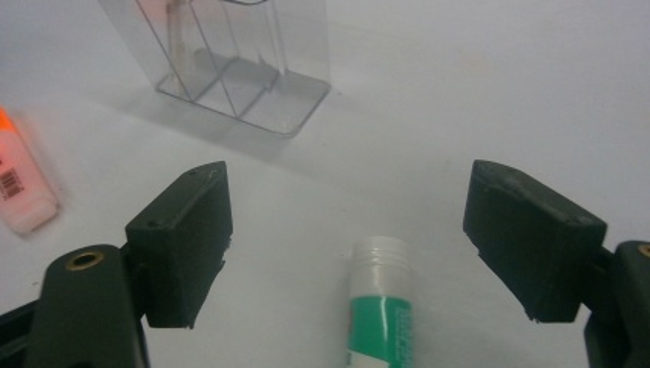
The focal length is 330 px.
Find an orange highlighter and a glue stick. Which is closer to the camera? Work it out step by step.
Orange highlighter: pixel (28, 200), depth ≈ 18.4 cm
Glue stick: pixel (380, 348), depth ≈ 11.8 cm
Compare the depths: 11.8 < 18.4
Answer: glue stick
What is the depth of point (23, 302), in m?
0.165
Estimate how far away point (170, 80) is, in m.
0.229
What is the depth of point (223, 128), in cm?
22.3
